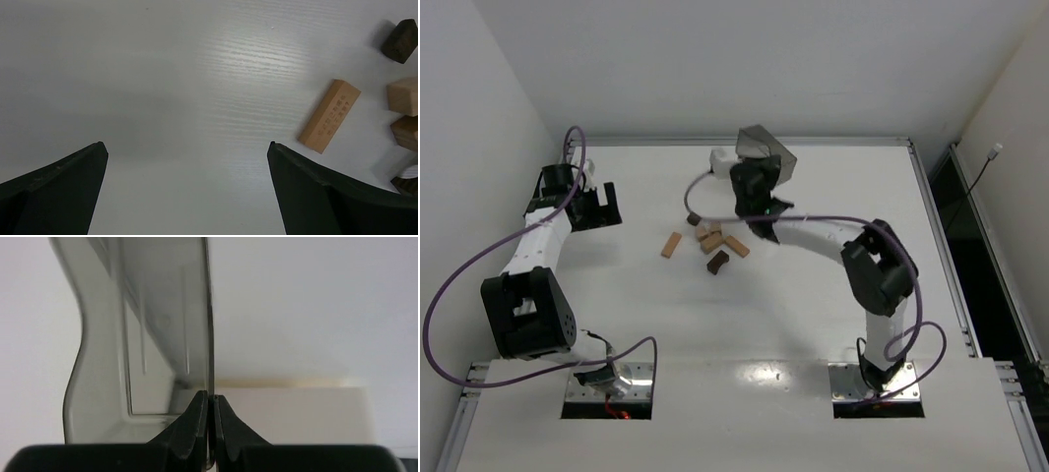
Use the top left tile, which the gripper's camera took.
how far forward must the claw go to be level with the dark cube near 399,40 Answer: 5 in from the fingertips.
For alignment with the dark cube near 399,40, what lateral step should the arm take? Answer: For the dark cube near 399,40: 8 in to the right.
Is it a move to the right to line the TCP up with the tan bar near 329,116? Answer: yes
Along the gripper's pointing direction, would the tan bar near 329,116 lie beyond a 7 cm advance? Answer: yes
